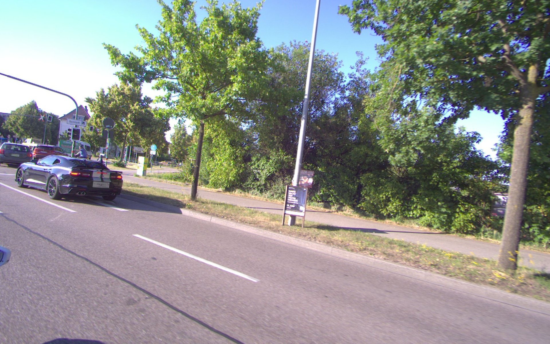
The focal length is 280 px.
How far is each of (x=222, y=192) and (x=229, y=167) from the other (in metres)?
1.52

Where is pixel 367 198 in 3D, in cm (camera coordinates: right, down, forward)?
(390, 75, 1206)

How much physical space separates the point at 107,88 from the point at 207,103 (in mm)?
30172

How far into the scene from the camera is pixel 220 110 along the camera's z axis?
11305mm

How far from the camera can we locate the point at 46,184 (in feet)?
30.2

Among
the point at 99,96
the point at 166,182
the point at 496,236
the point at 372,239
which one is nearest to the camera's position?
the point at 372,239

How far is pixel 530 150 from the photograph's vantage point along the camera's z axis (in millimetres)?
6048

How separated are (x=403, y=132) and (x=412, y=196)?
169 inches

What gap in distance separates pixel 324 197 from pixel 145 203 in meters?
7.98

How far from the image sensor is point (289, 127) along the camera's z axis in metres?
15.2

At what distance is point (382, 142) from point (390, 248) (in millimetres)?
3615

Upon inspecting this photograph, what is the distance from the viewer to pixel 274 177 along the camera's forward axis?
52.4ft

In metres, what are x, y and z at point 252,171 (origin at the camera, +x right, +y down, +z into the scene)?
(-1.37, -0.46, 16.11)

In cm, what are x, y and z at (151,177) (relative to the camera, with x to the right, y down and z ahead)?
(-999, -20, 2255)

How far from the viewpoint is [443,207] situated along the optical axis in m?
10.7

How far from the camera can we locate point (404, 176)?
42.5 ft

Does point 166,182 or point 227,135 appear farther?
point 166,182

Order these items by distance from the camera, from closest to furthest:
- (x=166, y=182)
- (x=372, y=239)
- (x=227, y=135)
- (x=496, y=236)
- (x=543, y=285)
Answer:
1. (x=543, y=285)
2. (x=372, y=239)
3. (x=496, y=236)
4. (x=227, y=135)
5. (x=166, y=182)

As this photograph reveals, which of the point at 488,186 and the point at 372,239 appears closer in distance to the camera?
the point at 372,239

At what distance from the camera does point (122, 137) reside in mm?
32014

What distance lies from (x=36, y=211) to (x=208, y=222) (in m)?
4.20

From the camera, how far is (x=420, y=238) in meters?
9.53

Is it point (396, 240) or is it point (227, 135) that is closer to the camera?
point (396, 240)
